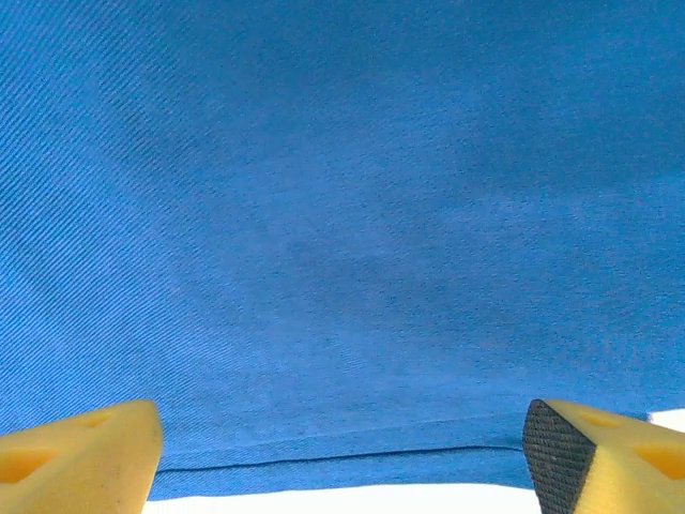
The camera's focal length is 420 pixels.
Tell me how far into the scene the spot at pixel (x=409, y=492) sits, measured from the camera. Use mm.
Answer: 203 mm
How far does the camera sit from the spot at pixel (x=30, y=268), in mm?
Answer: 144 mm
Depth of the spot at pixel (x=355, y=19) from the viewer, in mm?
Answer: 107 mm
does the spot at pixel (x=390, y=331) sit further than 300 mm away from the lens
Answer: nope
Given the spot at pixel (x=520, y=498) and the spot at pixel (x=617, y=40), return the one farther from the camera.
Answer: the spot at pixel (x=520, y=498)
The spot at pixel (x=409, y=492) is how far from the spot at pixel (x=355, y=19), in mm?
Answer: 200 mm
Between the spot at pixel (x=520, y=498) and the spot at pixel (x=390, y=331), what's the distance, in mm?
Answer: 126 mm
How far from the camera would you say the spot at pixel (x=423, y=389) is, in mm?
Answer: 169 mm
